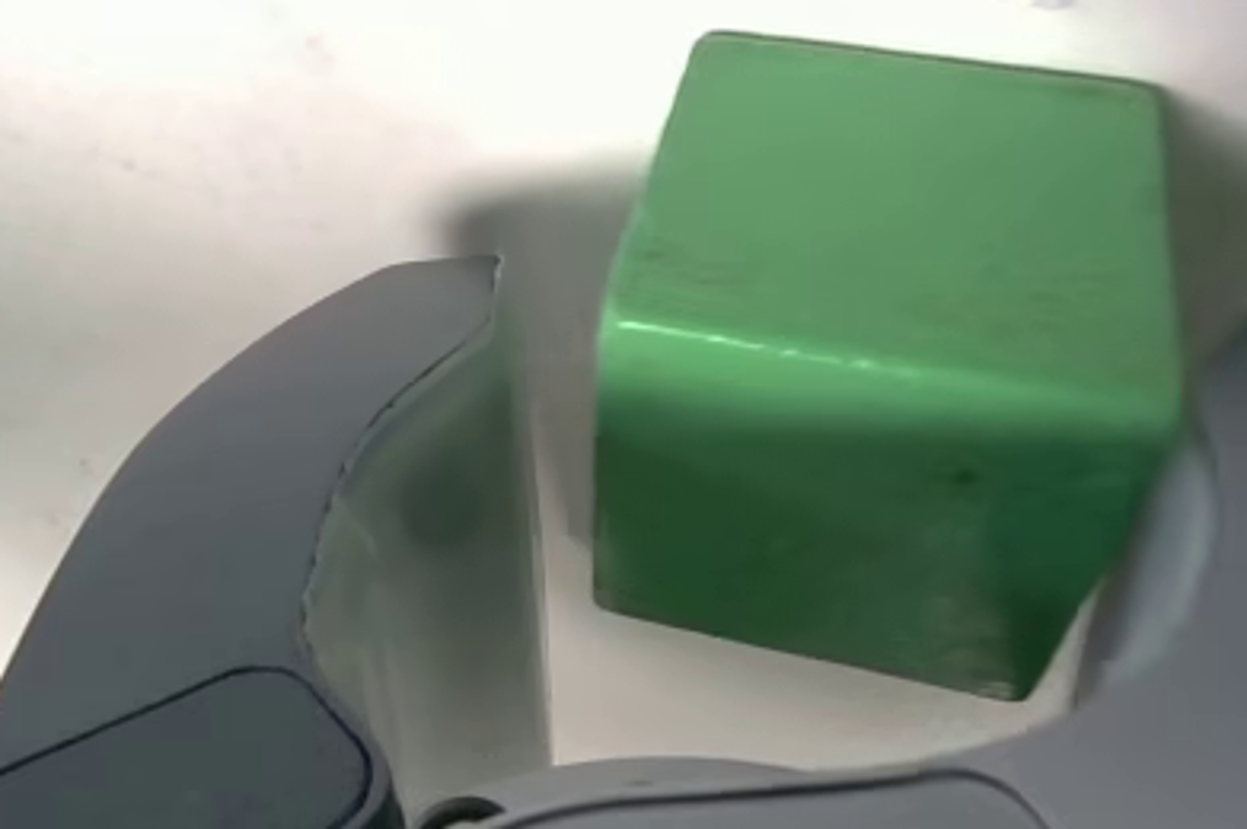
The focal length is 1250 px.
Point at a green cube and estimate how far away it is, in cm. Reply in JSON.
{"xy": [888, 374], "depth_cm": 8.8}
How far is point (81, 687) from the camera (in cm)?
7.8
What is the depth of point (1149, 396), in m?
0.08
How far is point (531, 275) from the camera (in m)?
0.14
